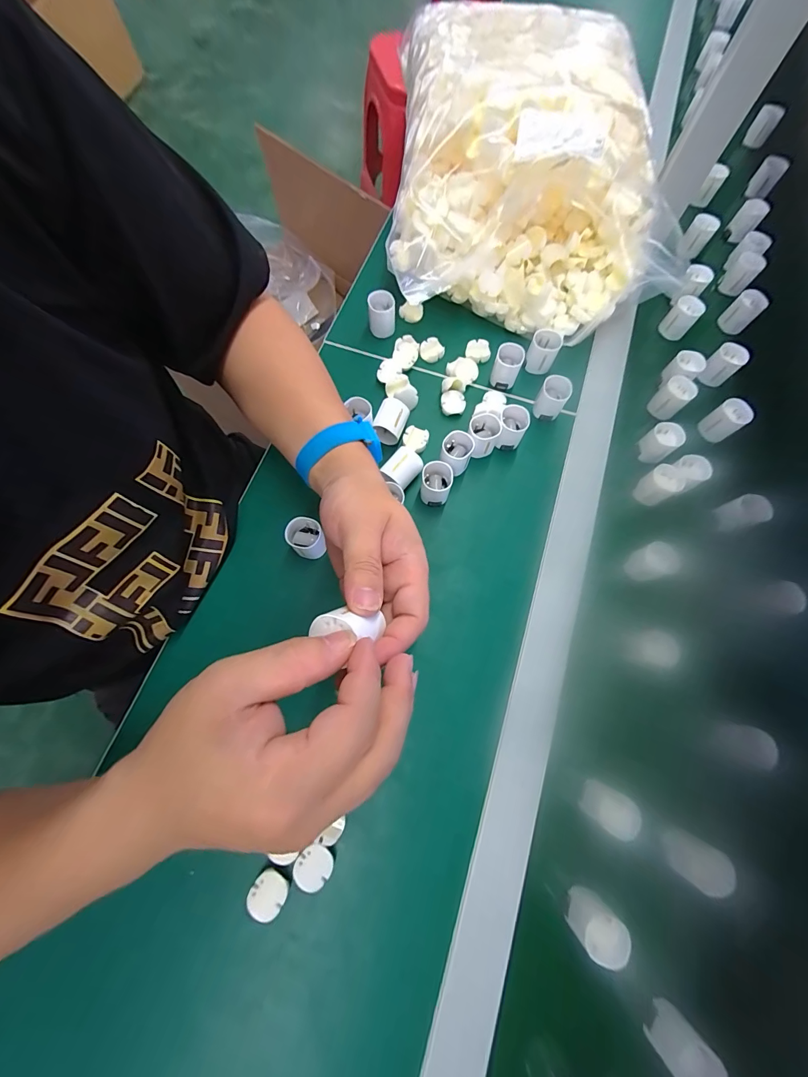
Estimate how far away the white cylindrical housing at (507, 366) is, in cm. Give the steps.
Opposite edges: (515, 342), (499, 390)
True size ≈ 5.3 cm
Apparent size = √((515 - 499)² + (390 - 342)²) = 51 px
Focal length ≈ 380 px
Distance = focal length · true size / apparent size = 380 · 5.3 / 51 = 39.5 cm
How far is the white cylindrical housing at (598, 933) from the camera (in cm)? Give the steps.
Opposite edges: (567, 898), (628, 963)
True size ≈ 6.2 cm
Apparent size = √((628 - 567)² + (963 - 898)²) = 89 px
Distance = focal length · true size / apparent size = 380 · 6.2 / 89 = 26.5 cm
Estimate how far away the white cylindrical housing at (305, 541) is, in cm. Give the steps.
Opposite edges: (305, 517), (305, 559)
True size ≈ 3.8 cm
Apparent size = 559 - 517 = 42 px
Distance = focal length · true size / apparent size = 380 · 3.8 / 42 = 34.4 cm
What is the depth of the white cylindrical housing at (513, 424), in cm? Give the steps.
Opposite edges: (517, 404), (511, 449)
True size ≈ 4.6 cm
Apparent size = √((517 - 511)² + (449 - 404)²) = 45 px
Distance = focal length · true size / apparent size = 380 · 4.6 / 45 = 38.8 cm
